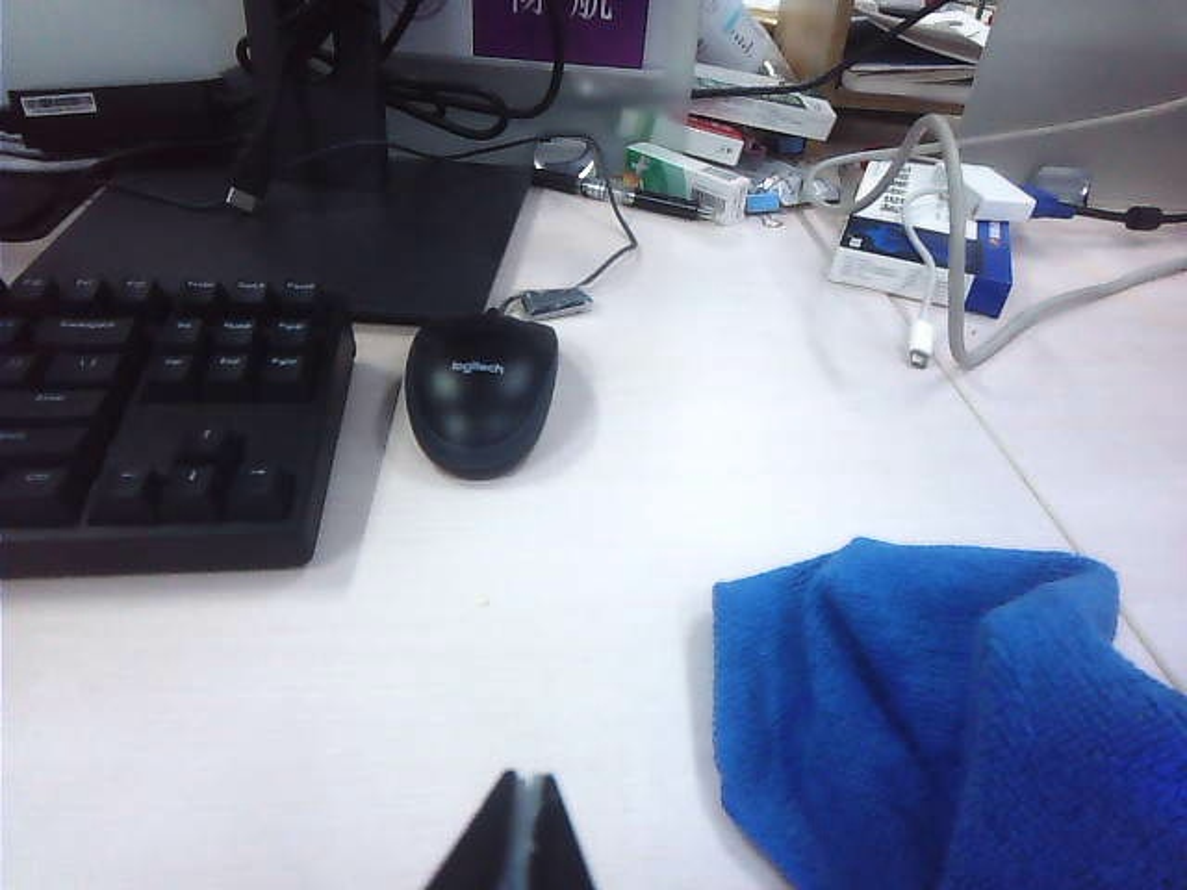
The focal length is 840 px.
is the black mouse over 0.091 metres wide No.
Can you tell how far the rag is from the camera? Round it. 0.22 metres.
